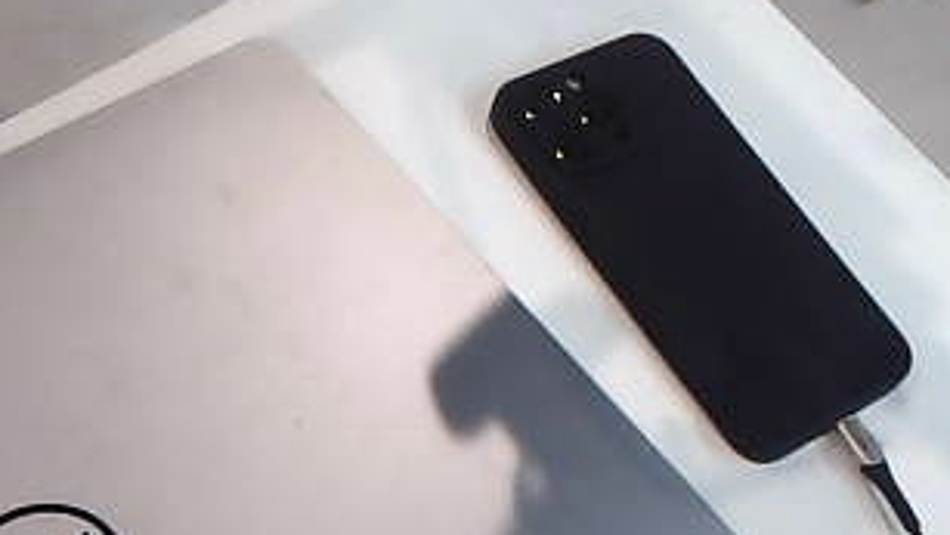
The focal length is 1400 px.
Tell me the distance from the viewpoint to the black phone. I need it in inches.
18.6
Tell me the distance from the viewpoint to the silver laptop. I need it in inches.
14.5
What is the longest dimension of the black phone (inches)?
6.3
